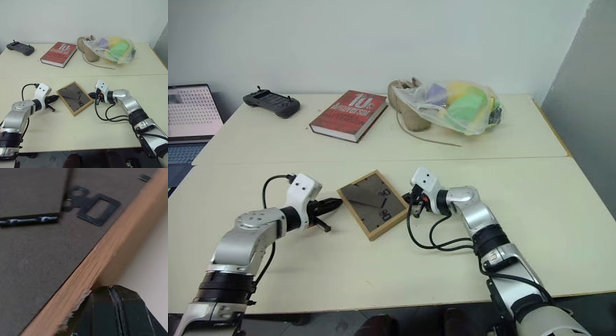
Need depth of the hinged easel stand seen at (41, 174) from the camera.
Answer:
0.142 m
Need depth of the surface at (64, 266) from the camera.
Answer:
0.100 m
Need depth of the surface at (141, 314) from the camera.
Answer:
0.069 m
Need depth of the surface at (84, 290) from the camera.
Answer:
0.092 m
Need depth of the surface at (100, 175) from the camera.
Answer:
0.142 m
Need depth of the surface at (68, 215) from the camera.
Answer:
0.121 m
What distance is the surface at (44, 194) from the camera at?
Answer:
0.130 m
